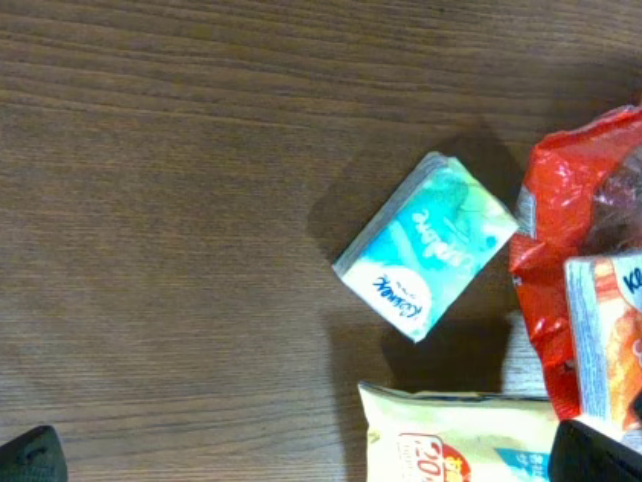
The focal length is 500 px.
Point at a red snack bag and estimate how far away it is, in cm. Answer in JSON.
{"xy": [619, 185], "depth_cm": 21.5}
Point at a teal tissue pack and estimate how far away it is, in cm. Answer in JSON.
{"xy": [439, 229], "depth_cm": 22.6}
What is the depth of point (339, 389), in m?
0.267
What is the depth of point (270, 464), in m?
0.271
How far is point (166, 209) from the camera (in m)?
0.231
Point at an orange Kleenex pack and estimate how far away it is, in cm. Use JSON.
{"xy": [636, 289], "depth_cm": 20.6}
